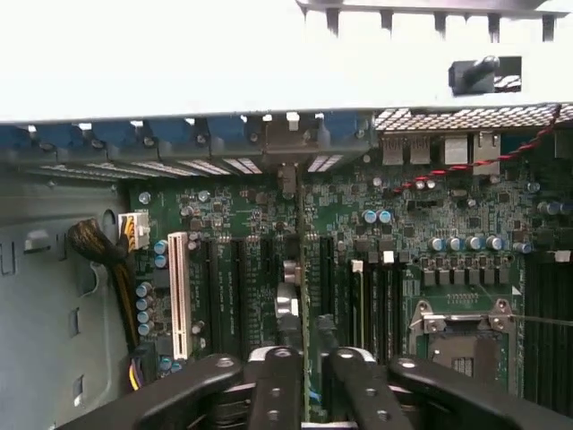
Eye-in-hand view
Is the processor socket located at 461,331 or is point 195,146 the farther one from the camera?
The more distant is the processor socket located at 461,331.
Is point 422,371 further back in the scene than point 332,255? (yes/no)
No
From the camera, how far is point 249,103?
I'd estimate 0.094 meters.
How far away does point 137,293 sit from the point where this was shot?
It's roughly 0.242 meters from the lens.
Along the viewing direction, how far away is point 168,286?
0.243 meters, roughly.
